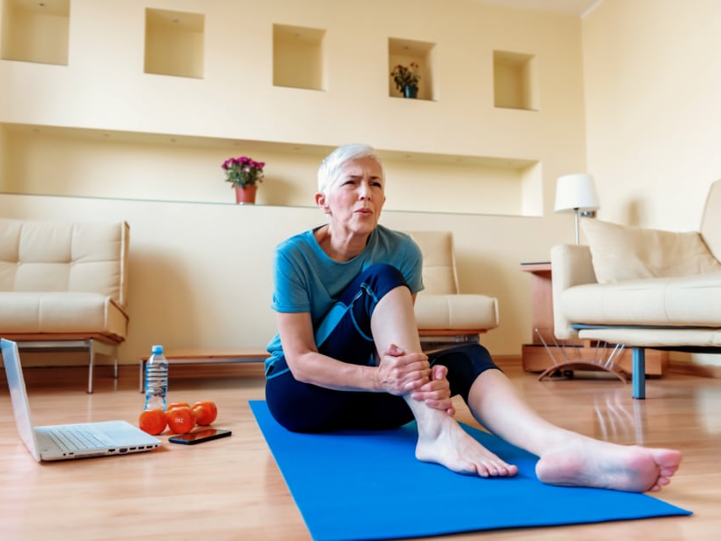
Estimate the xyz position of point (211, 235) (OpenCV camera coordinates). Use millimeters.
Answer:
(-1033, -244, 4130)

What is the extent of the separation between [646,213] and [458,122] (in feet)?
5.01

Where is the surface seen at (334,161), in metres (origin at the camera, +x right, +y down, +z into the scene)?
(-0.07, -0.27, 1.49)

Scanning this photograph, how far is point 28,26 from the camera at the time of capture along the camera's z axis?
4.18 metres

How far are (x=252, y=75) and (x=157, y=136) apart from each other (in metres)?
0.80

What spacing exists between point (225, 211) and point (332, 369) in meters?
3.02

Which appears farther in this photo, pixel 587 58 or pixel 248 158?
pixel 587 58

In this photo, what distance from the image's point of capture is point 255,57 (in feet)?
14.2

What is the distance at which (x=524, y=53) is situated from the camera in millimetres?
4941

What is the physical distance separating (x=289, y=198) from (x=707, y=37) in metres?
2.95

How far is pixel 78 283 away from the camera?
11.6 feet

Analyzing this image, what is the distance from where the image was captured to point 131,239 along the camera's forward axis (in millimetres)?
3994

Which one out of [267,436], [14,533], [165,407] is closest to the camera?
[14,533]

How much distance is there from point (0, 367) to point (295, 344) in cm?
317

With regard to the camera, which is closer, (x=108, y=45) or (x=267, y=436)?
(x=267, y=436)

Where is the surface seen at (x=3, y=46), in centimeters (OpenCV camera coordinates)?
(-235, -148, 391)

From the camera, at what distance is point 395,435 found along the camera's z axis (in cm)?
164

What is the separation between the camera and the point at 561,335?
3.05 m

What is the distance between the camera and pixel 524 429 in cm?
123

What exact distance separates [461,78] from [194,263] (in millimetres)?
2513

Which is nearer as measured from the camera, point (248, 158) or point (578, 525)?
point (578, 525)

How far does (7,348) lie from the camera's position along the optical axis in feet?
4.68

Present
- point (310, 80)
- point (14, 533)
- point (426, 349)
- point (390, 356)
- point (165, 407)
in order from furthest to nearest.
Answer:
point (310, 80) > point (426, 349) > point (165, 407) > point (390, 356) > point (14, 533)
